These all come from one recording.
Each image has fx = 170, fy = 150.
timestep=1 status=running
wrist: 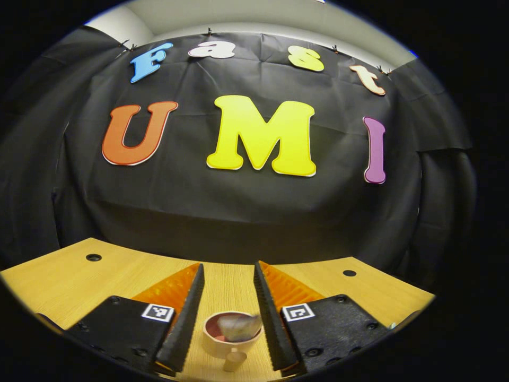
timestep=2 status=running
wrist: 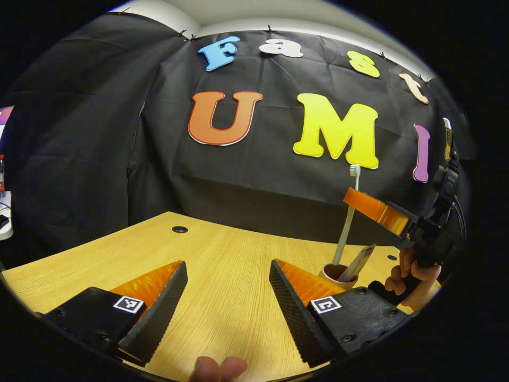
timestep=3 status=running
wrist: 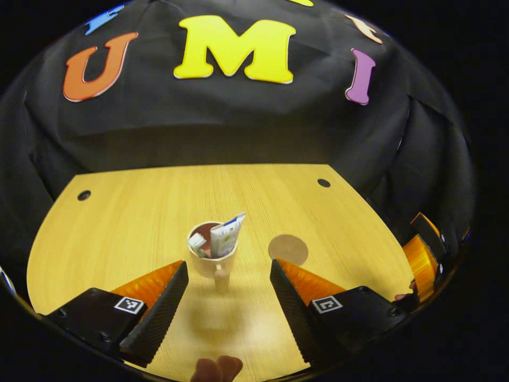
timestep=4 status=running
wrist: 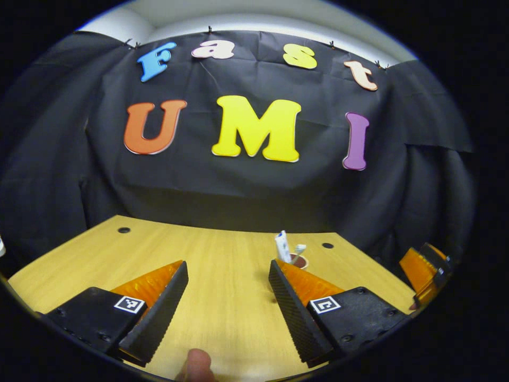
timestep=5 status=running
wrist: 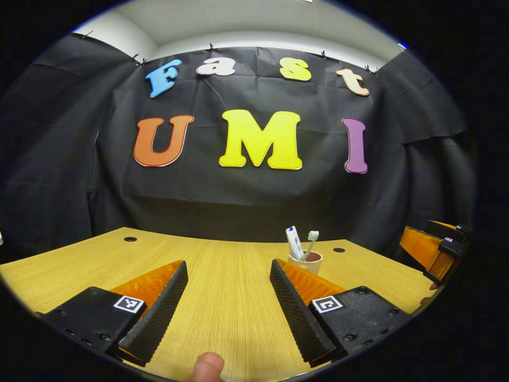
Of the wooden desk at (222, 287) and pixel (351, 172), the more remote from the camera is pixel (351, 172).
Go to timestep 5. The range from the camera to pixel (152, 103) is 64.7 centimetres.
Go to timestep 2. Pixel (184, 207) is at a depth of 66.9 centimetres.
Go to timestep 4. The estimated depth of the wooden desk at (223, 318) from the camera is 27.5 centimetres.
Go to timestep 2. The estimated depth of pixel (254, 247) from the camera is 45.7 centimetres.
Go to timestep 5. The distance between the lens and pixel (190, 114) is 67.5 centimetres.
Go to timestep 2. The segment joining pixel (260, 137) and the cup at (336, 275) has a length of 56.8 centimetres.
